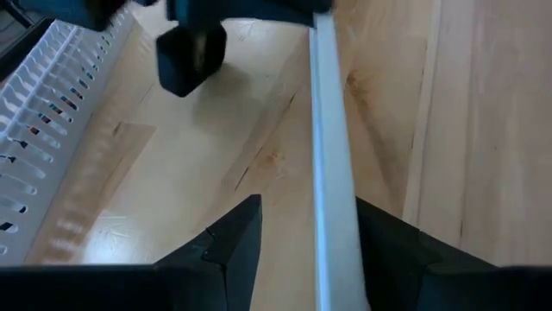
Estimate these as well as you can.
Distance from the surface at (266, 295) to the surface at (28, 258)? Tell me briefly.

About 17.3 centimetres apart.

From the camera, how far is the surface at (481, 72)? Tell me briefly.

Somewhere near 16.2 centimetres.

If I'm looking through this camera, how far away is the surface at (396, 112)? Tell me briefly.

Roughly 16.5 centimetres from the viewpoint.

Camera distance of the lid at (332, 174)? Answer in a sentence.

The camera is 9.3 centimetres from the lid at (332, 174).

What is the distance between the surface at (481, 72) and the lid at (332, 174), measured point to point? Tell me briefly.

Roughly 13.4 centimetres in a straight line.

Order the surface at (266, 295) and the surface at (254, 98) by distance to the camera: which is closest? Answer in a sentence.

The surface at (266, 295) sits closer.

